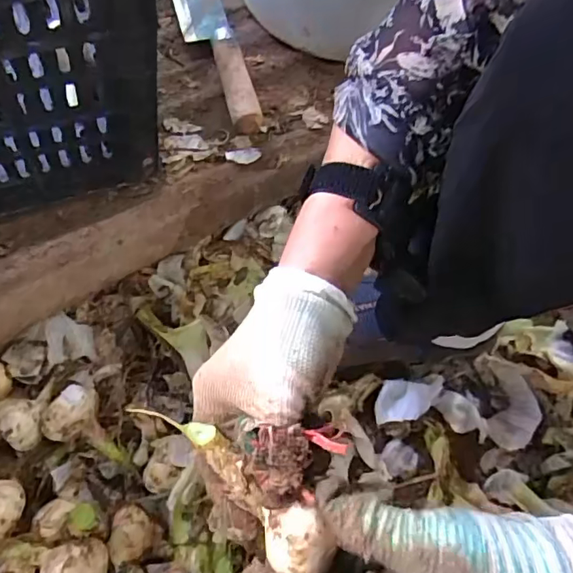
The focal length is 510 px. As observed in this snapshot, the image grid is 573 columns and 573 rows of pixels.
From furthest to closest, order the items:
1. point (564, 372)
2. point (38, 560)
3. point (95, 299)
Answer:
point (564, 372) > point (95, 299) > point (38, 560)

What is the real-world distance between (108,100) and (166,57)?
0.674 ft

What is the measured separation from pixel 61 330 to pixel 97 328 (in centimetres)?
4.0

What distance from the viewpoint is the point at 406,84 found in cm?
30.7

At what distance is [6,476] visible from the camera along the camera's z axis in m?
0.422

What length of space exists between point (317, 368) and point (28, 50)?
0.805 ft

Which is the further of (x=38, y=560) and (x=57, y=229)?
(x=57, y=229)

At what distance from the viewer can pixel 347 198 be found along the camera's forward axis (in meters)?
0.300

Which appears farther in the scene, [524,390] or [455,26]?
[524,390]

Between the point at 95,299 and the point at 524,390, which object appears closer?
the point at 95,299

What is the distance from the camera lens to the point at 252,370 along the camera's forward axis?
0.887 ft

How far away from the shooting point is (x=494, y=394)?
551 mm

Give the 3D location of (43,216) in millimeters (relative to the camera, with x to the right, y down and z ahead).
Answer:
(-218, -62, 424)

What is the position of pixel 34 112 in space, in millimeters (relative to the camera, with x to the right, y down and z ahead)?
(-176, -121, 327)

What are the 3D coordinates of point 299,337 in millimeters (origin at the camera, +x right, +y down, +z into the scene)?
(4, 26, 271)

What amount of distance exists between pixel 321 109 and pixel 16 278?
343 mm

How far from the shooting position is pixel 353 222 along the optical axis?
0.298 meters

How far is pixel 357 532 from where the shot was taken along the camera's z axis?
0.250 m

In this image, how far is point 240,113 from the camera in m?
0.474

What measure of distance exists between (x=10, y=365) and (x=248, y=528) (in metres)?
0.278

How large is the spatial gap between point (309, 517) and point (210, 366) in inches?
3.58

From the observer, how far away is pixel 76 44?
0.286 meters

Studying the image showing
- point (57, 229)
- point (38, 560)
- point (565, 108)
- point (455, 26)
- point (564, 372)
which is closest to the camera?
point (565, 108)
